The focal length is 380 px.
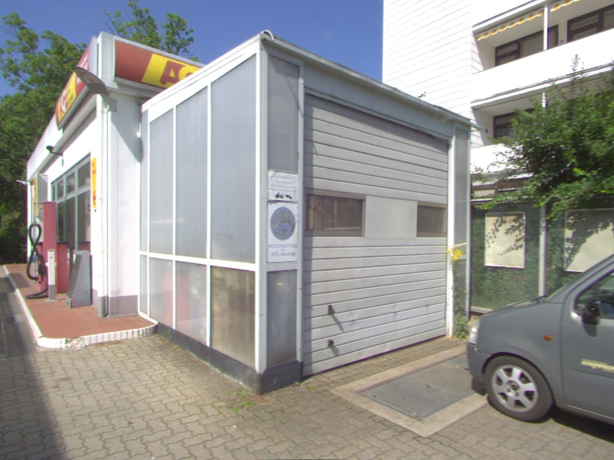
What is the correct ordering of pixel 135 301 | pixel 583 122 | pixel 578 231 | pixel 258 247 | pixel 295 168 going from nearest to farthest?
pixel 258 247 → pixel 295 168 → pixel 583 122 → pixel 578 231 → pixel 135 301

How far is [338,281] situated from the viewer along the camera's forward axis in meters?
4.39

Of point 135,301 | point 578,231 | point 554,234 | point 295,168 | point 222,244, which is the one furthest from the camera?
point 135,301

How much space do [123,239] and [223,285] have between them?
9.52 ft

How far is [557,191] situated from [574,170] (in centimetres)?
34

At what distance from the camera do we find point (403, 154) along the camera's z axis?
5.20 meters

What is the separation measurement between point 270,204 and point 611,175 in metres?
4.51

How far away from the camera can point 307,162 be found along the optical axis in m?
4.09

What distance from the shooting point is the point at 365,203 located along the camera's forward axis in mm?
4709

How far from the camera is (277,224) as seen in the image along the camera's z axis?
3702 millimetres

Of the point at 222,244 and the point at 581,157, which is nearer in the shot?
the point at 222,244

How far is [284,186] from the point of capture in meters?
3.80

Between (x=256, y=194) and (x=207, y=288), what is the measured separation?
1387 millimetres

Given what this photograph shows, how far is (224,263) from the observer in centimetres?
409

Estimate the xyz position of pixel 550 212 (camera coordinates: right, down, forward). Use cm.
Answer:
(365, -25, 568)

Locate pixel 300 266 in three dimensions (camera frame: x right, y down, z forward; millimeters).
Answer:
(-71, 364, 3941)

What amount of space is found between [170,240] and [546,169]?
550 cm

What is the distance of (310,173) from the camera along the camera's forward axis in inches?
162

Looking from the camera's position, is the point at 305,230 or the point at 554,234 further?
the point at 554,234

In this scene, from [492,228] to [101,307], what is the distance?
658 cm

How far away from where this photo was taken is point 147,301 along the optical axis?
5.99m

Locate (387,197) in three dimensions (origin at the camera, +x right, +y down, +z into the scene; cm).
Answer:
(106, -41, 500)
